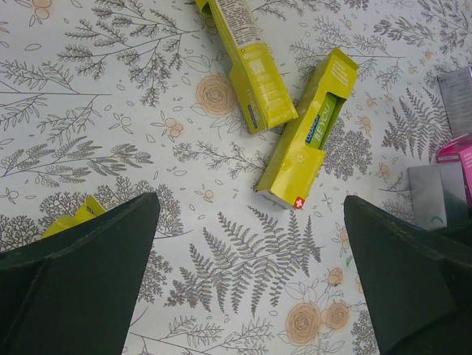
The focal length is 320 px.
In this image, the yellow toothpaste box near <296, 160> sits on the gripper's right.
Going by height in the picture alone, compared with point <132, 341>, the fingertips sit higher.
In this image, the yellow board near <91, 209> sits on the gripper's left.
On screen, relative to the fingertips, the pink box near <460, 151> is higher.
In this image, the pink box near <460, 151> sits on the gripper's right.
